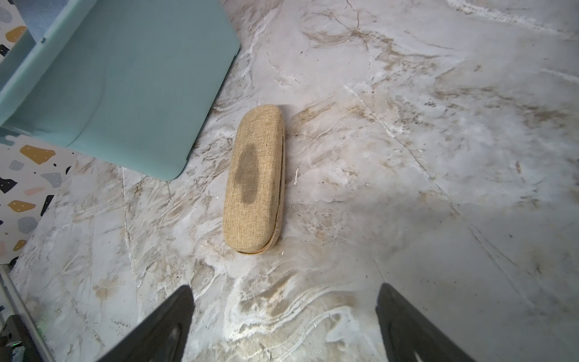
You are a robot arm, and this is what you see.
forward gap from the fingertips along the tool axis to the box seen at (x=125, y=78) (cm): 18.0
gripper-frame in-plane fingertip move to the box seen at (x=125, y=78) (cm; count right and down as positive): -17.7, -8.1
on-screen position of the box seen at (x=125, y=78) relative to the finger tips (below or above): above
